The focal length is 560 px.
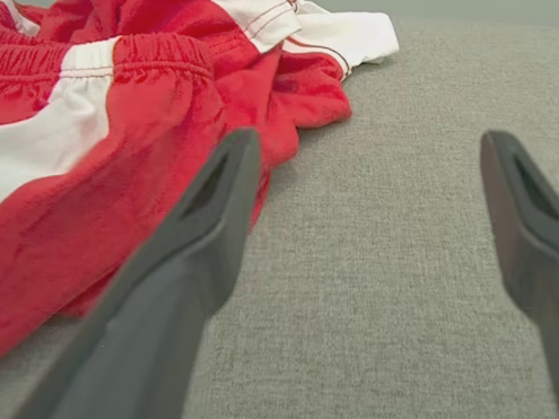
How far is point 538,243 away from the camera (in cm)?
7.5

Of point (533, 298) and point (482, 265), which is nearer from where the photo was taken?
point (533, 298)

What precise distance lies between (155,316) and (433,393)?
0.153 m

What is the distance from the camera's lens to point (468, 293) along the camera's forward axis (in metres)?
0.223

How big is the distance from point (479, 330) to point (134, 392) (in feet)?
0.570

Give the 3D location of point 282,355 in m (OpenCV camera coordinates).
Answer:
(0.002, 0.052, 0.211)

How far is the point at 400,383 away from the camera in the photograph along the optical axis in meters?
0.203

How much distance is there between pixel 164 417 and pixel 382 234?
0.180 meters

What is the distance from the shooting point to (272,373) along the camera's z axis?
20.7cm

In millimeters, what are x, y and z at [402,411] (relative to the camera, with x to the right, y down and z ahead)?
(43, 69, 197)

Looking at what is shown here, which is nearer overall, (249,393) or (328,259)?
(249,393)

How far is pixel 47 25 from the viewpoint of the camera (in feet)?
0.940

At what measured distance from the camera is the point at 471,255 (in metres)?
0.234

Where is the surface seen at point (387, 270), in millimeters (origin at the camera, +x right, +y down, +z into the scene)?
(45, 25, 231)

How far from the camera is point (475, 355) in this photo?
20.7cm

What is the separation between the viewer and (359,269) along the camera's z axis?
0.232 metres

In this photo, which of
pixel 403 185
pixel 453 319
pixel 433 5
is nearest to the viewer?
pixel 453 319

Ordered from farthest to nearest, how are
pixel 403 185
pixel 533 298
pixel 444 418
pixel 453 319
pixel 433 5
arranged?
pixel 433 5, pixel 403 185, pixel 453 319, pixel 444 418, pixel 533 298

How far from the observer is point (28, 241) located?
0.612 feet

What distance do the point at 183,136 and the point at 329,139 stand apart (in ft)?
0.305

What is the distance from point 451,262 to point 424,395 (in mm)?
58

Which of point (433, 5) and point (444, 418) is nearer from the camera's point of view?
point (444, 418)

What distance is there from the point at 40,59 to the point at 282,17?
4.40 inches
